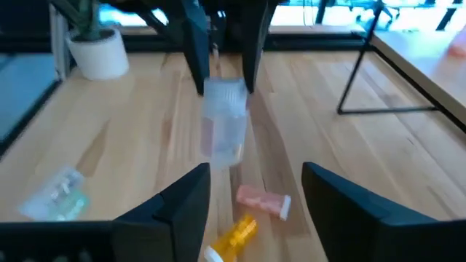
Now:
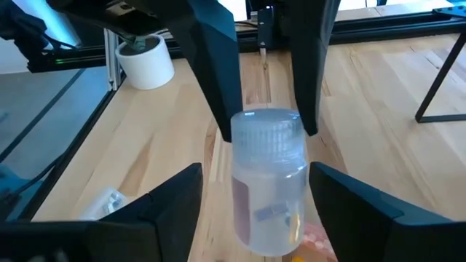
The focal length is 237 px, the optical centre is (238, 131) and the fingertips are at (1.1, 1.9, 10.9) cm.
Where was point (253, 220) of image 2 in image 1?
[214, 142]
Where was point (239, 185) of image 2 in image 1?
[207, 121]
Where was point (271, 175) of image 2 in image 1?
[227, 115]
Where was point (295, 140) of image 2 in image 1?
[241, 95]
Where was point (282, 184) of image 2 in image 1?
[232, 121]
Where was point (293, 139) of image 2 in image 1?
[240, 94]
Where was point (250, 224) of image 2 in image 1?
[212, 144]
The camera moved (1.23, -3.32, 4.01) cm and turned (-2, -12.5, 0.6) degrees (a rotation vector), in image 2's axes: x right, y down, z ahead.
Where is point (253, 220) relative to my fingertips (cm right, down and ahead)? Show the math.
In image 1: (214, 142)
Lens distortion: small
Without the rotation = (214, 142) rotated by (2, 12.5, -0.6) degrees = (266, 134)
Parallax in y = 134 − 220 = -86 px
Pixels from centre = 134 − 131 = 3 px
Depth = (focal length × move down − pixels from centre × move ahead) / parallax = (237 × (-3.32) − 3 × 4.01) / (-86) = (-786.84 − 12.03) / (-86) = -798.87 / (-86) = 9.3 cm
Right of the camera = (x − centre x) × depth / focal length = (253 − 238) × 9.3 / 237 = 0.6 cm
Down from the camera = (y − centre y) × depth / focal length = (220 − 131) × 9.3 / 237 = 3.5 cm
Offset = (right, down, depth) − fingertips = (0.6, 3.5, 9.3) − (1.1, 1.9, 10.9) = (-0.5, 1.6, -1.6) cm
Between the fingers? yes
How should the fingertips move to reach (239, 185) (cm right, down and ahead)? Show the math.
In image 1: (207, 121)
Lens distortion: small
Without the rotation = (207, 121) rotated by (2, 12.5, -0.6) degrees = (259, 113)
Parallax in y = 113 − 185 = -72 px
Pixels from centre = 113 − 131 = -18 px
Depth = (focal length × move down − pixels from centre × move ahead) / parallax = (237 × (-3.32) − (-18) × 4.01) / (-72) = (-786.84 − (-72.18)) / (-72) = -714.66 / (-72) = 9.9 cm
Right of the camera = (x − centre x) × depth / focal length = (239 − 238) × 9.9 / 237 = 0.0 cm
Down from the camera = (y − centre y) × depth / focal length = (185 − 131) × 9.9 / 237 = 2.3 cm
Offset = (right, down, depth) − fingertips = (0.0, 2.3, 9.9) − (1.1, 1.9, 10.9) = (-1.1, 0.4, -1.0) cm
Between the fingers? yes
